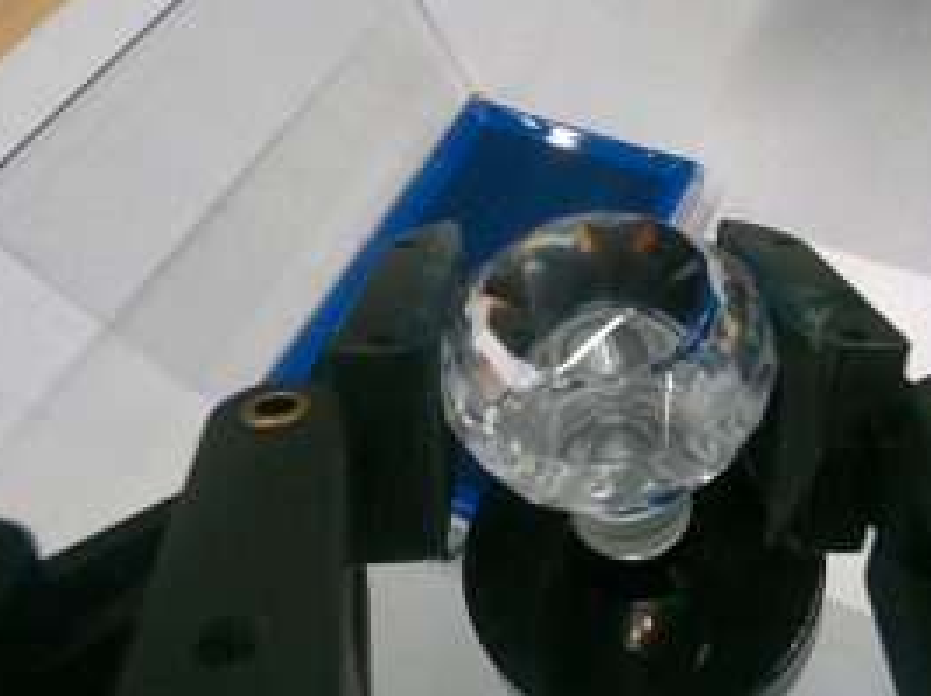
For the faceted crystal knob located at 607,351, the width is four centimetres.
